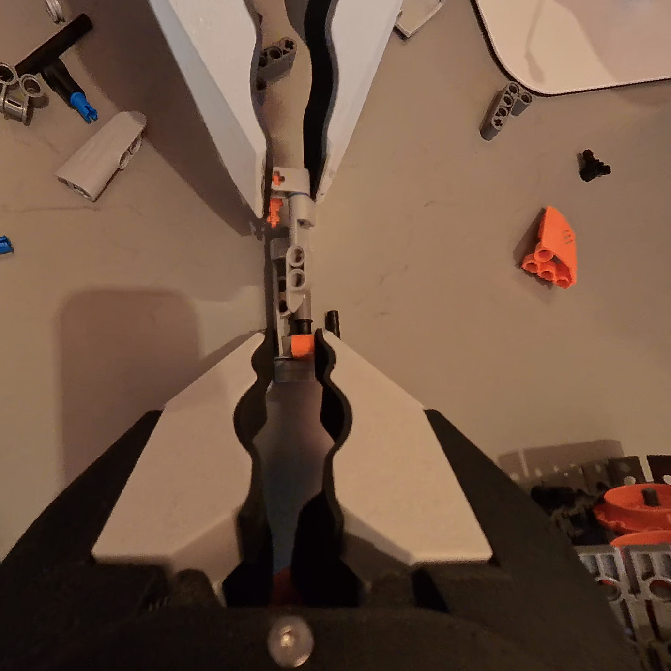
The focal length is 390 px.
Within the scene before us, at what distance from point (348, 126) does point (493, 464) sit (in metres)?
0.107

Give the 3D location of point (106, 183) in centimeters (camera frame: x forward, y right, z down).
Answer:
(14.4, -8.7, -5.6)

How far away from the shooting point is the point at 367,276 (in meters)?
0.176

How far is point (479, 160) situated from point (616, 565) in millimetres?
180

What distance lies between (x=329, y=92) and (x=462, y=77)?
0.134 meters

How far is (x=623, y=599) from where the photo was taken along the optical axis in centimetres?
10.8

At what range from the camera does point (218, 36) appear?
99 millimetres

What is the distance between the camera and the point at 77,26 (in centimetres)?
15.2

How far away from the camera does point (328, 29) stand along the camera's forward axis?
109 millimetres

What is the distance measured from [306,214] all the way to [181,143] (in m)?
0.068

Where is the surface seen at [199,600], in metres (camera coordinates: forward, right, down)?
(0.051, -0.020, 0.038)

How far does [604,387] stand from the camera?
0.676 ft

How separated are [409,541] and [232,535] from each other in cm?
3.0

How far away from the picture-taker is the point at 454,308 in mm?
188

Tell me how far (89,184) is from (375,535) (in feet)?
0.492

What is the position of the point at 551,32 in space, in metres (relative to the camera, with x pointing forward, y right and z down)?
(0.244, 0.114, -0.162)

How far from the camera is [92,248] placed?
0.139 m

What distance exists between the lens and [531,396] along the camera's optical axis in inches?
7.50
